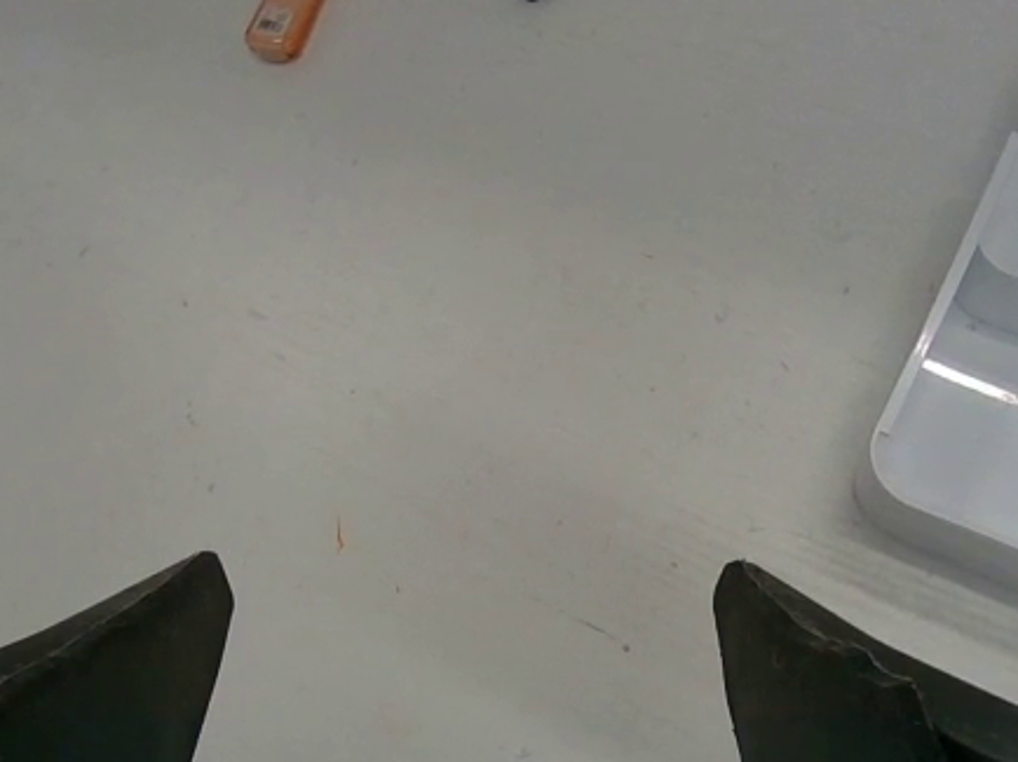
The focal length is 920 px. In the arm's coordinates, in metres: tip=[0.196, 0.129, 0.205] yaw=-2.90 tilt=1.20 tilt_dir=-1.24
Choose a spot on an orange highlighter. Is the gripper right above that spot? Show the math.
Orange highlighter: at (287, 15)
Where the gripper would land: (618, 677)
Gap right in the image ≈ -0.143 m
Gap up in the image ≈ 0.304 m
Image right, in the arm's axes = (cos(yaw), sin(yaw)) = (cos(-2.90), sin(-2.90)) = (-0.971, -0.239)
Image up, in the arm's axes = (-sin(yaw), cos(yaw)) = (0.239, -0.971)
Move = gap right * image right + gap up * image up = -0.143 * (-0.971, -0.239) + 0.304 * (0.239, -0.971) = (0.212, -0.261) m
Goal = tip + move = (0.196, 0.129) + (0.212, -0.261) = (0.408, -0.132) m
Length of the move = sqrt(0.212^2 + (-0.261)^2) = 0.336 m
Lined up (within 0.02 m)? 0.336 >= 0.02, so no
